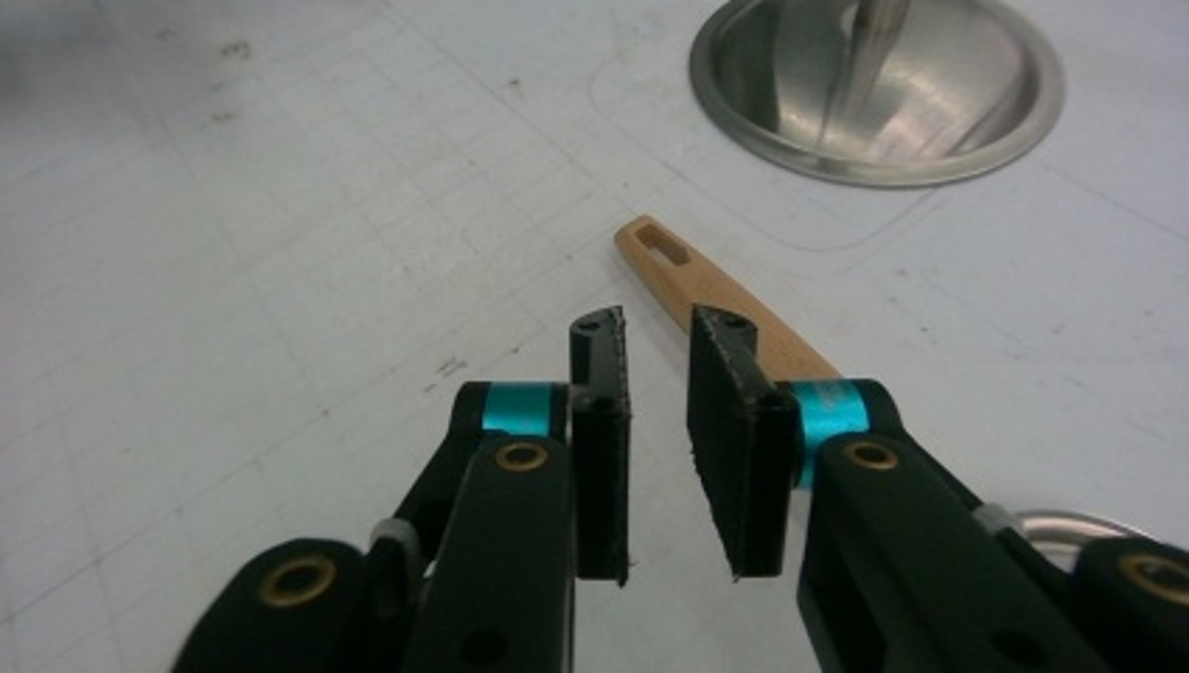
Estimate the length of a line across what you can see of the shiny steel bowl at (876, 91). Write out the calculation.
Real size ≈ 14.0 cm
Opposite edges: (696, 93), (1061, 93)
Size in pixels = 1061 - 696 = 365 px
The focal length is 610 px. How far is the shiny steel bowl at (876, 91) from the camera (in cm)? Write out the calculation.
Depth = focal length * real size / size in pixels = 610 * 14.0 / 365 = 23.4 cm
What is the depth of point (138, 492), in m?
0.18
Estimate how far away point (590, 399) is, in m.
0.08
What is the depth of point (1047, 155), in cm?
22.2
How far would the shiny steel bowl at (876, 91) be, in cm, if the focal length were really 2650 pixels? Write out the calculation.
Depth = focal length * real size / size in pixels = 2650 * 14.0 / 365 = 101.6 cm
